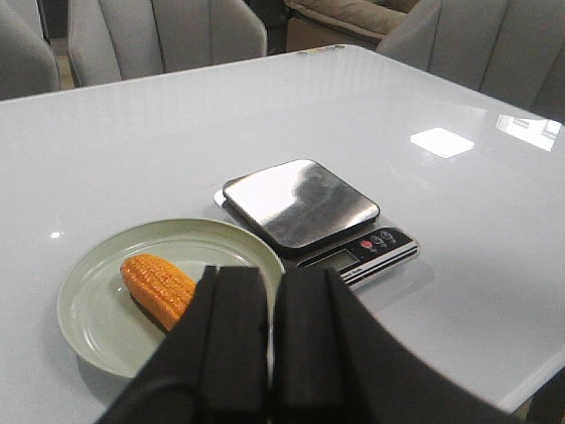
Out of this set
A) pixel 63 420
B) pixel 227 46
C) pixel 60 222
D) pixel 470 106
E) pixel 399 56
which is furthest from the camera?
pixel 227 46

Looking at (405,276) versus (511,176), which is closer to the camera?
(405,276)

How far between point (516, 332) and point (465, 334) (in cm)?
4.8

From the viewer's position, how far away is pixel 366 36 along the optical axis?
5.668ft

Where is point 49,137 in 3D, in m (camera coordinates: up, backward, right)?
(0.108, -0.709, -0.337)

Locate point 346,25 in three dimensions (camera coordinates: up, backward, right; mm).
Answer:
(679, -1777, 235)

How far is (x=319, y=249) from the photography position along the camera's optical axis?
0.497m

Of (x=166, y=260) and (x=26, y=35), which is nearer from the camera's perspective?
(x=166, y=260)

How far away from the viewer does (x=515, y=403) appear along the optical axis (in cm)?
40.1

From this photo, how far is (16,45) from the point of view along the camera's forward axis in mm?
955

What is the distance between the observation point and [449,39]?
1.126 metres

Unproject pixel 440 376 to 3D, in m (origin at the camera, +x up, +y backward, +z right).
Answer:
(-0.023, -0.073, 0.023)

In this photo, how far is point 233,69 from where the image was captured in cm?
98.3

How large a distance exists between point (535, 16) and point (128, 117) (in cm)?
85.1

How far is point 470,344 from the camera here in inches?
17.59

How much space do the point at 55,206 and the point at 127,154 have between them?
140 mm

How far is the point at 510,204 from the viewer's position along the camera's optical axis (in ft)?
2.084

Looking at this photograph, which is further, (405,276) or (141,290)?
(405,276)

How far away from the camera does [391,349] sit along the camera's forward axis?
0.080 metres

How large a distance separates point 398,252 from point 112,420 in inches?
18.28

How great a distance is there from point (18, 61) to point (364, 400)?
3.586 feet

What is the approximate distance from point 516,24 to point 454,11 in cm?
13.1

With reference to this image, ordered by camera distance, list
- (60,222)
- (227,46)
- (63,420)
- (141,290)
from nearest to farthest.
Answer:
1. (63,420)
2. (141,290)
3. (60,222)
4. (227,46)
